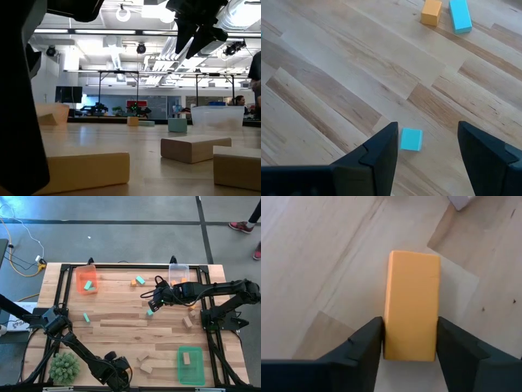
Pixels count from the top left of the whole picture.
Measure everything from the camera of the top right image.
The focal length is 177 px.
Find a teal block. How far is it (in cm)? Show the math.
Location: (411, 139)
Opposite edges: (410, 150), (412, 129)
Apparent size = √((412 − 410)² + (150 − 129)²) = 21 px
Actual size ≈ 3.2 cm
Distance = focal length × actual size / apparent size = 177 × 3.2 / 21 = 27.0 cm
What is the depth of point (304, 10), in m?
0.371
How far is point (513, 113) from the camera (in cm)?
28.1
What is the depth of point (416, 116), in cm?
29.7
